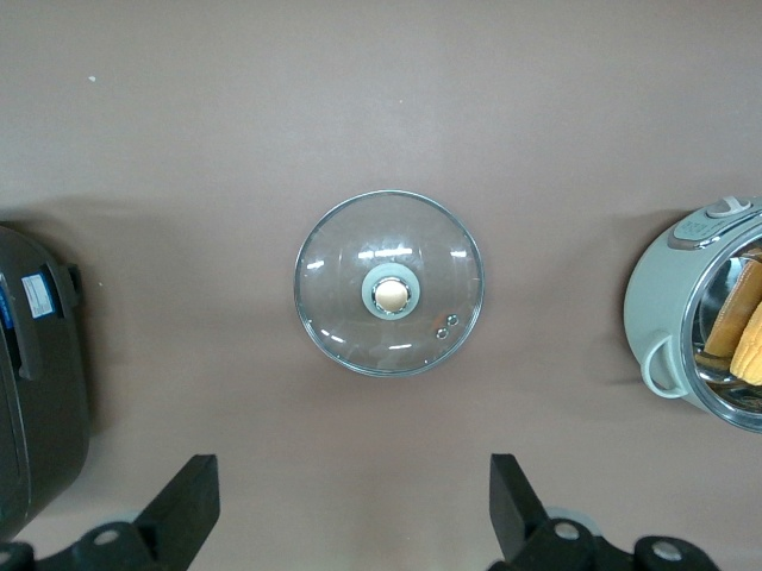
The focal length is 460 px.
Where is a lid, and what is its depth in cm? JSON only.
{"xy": [391, 286], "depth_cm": 52.9}
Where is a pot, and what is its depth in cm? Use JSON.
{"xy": [667, 297], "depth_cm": 49.0}
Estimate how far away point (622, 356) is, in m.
0.61
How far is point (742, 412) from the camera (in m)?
0.50
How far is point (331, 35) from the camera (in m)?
0.53
